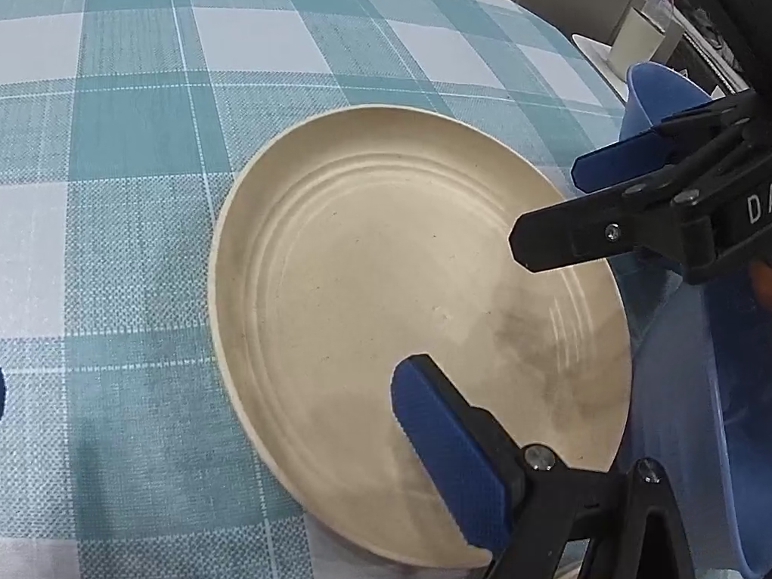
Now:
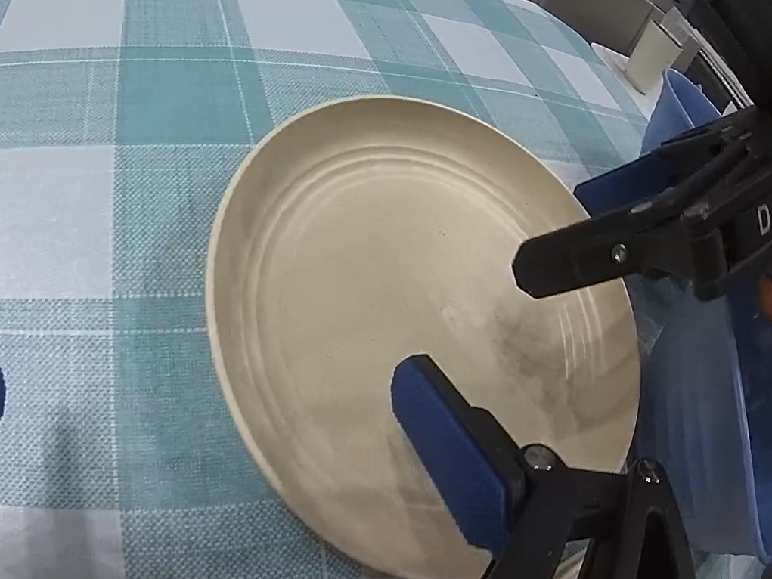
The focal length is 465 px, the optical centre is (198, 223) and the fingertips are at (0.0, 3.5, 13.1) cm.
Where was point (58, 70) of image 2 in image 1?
[15, 106]
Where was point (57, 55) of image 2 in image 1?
[15, 90]
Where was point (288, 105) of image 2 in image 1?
[242, 129]
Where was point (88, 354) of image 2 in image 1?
[42, 392]
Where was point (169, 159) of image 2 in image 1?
[120, 193]
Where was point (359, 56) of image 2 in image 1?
[320, 71]
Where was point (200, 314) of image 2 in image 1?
[156, 349]
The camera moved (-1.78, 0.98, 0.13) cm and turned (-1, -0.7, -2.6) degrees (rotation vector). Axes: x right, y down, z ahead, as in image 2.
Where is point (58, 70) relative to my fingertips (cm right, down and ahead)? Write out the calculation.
Same point in image 1: (15, 106)
Lens distortion: too large to triangulate
Depth ≈ 22.6 cm
Right of the camera ≈ -7.3 cm
Down from the camera ≈ -8.0 cm
From the fingertips = (right, down, depth) − fingertips = (-7.3, -8.0, 22.6) − (0.0, 3.5, 13.1) = (-7.3, -11.5, 9.5) cm
Is that point where the fingertips would close? no
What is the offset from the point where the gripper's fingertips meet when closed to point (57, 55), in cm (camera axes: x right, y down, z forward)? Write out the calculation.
Same point in image 1: (15, 90)
Lens distortion: too large to triangulate
Depth ≈ 23.4 cm
Right of the camera ≈ -7.7 cm
Down from the camera ≈ -9.2 cm
From the fingertips = (right, down, depth) − fingertips = (-7.7, -9.2, 23.4) − (0.0, 3.5, 13.1) = (-7.7, -12.7, 10.3) cm
Is that point where the fingertips would close? no
